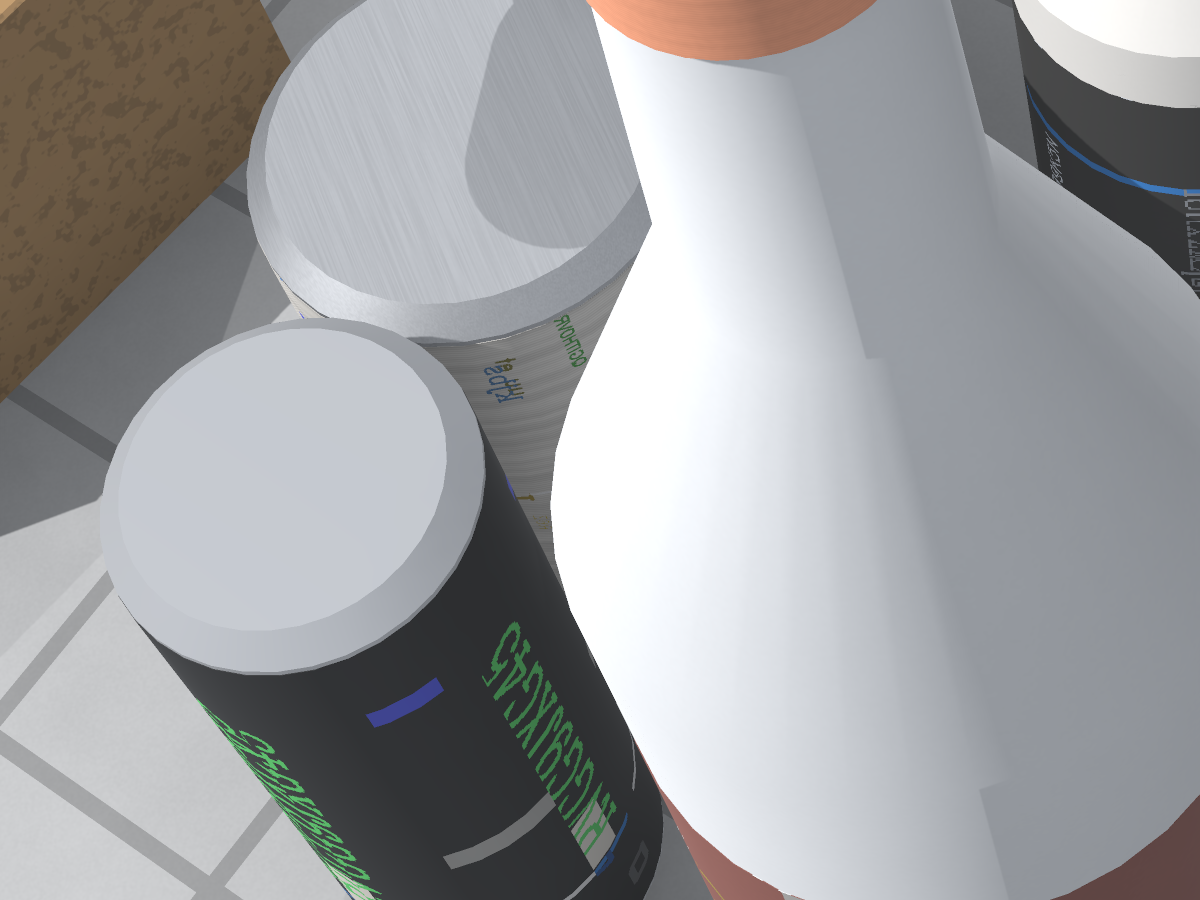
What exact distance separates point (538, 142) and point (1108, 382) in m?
0.158

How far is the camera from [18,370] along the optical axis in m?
0.597

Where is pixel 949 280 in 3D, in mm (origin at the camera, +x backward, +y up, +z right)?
(-287, 15, 31)

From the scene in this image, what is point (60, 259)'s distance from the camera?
58.8cm

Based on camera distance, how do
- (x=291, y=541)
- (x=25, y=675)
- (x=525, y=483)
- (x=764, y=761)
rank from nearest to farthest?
(x=764, y=761), (x=291, y=541), (x=525, y=483), (x=25, y=675)

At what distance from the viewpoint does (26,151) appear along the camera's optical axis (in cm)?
56.4

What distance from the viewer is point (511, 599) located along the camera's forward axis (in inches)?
17.04

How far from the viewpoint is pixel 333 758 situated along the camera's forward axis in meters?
0.435

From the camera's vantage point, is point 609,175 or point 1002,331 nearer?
point 1002,331

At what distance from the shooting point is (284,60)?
605mm

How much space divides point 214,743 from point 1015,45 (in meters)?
0.195

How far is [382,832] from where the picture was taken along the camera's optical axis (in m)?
0.458

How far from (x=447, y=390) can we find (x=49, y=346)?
196 mm

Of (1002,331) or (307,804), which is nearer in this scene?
(1002,331)

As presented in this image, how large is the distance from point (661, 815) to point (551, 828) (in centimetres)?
5.1

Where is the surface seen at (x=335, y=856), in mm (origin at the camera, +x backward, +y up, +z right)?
(-476, -61, -40)

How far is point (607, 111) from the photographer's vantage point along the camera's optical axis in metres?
0.451
